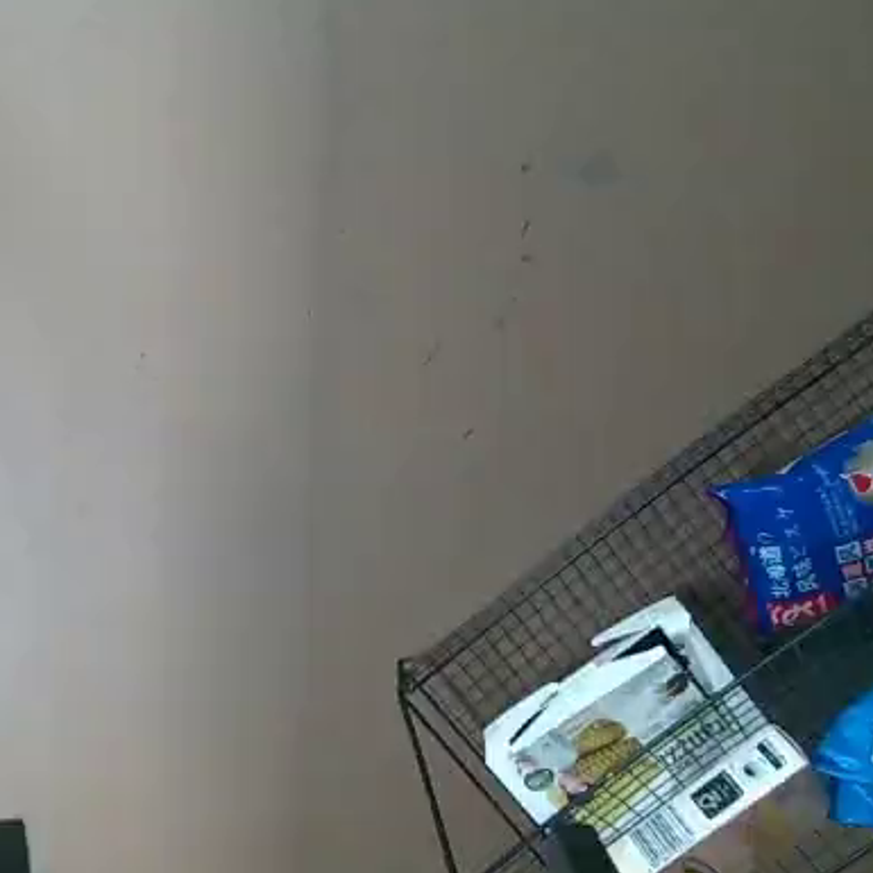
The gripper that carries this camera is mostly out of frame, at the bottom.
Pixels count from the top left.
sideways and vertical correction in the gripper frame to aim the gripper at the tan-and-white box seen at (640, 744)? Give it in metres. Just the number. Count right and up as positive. (0.192, -0.128)
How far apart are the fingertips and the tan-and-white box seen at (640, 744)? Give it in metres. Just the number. 0.443
